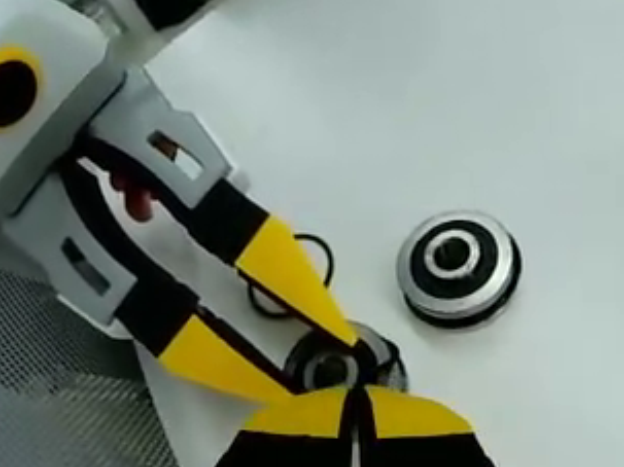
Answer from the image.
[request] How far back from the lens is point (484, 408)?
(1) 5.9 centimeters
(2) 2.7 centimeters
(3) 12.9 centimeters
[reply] 3
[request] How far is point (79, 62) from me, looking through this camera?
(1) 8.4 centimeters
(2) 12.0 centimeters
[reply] 2
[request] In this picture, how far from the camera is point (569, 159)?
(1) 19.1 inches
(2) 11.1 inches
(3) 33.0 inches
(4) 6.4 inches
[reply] 4
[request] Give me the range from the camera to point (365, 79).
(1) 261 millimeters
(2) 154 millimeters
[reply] 1
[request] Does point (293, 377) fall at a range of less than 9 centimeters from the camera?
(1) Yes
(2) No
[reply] 2
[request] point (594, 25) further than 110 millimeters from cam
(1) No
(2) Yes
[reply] 2
